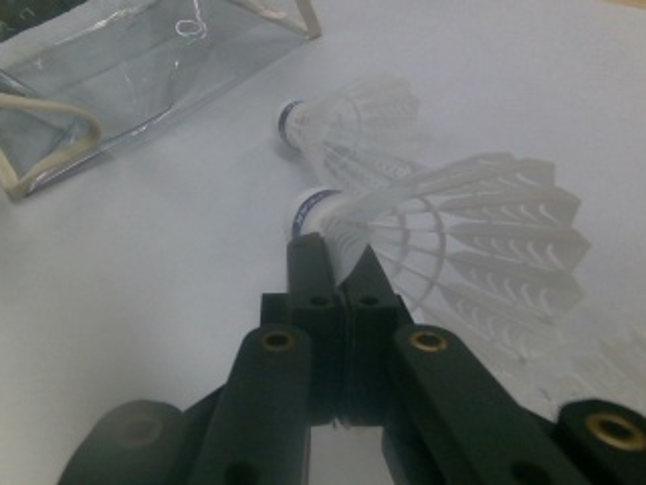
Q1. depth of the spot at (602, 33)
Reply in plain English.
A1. Maybe 28.6 centimeters.

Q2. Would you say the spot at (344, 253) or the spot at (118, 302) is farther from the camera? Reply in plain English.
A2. The spot at (118, 302) is further away.

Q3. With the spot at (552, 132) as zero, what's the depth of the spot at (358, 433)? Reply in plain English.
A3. Close to -8.3 centimeters.

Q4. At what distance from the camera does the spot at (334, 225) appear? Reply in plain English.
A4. Roughly 12.6 centimeters from the viewpoint.

